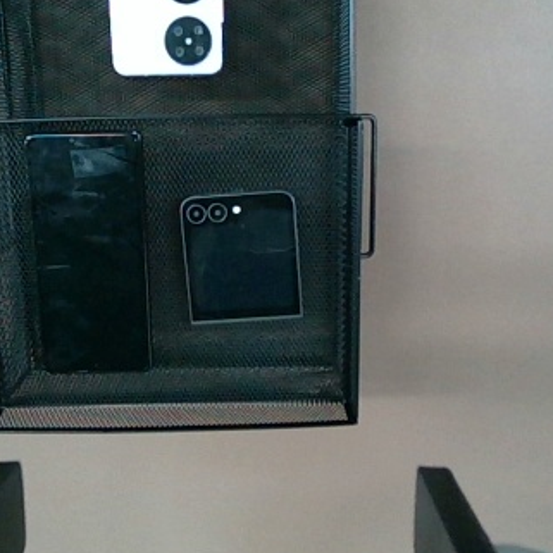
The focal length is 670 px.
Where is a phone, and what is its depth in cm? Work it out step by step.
Pixel: (83, 176)
Endpoints: (83, 135), (93, 370)
Apparent span = √((93 - 83)² + (370 - 135)²) = 235 px
True span ≈ 15.7 cm
Distance from the camera = focal length · true span / apparent span = 670 · 15.7 / 235 = 44.8 cm
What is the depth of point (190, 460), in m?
0.60
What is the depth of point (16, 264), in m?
0.48
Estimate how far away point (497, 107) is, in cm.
54.3
